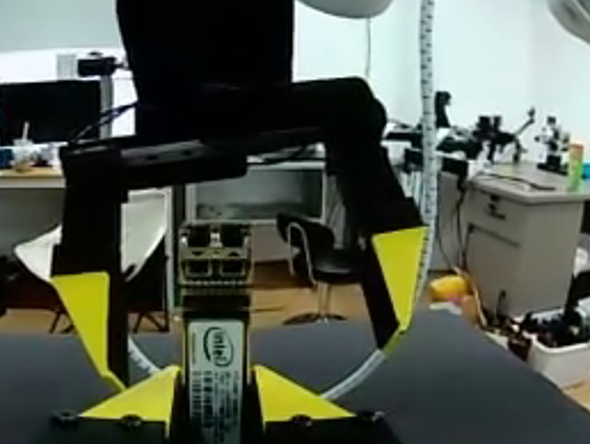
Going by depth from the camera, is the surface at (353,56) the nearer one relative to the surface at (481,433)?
no

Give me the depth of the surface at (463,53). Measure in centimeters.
about 309 centimetres

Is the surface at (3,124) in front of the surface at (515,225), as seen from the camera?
no

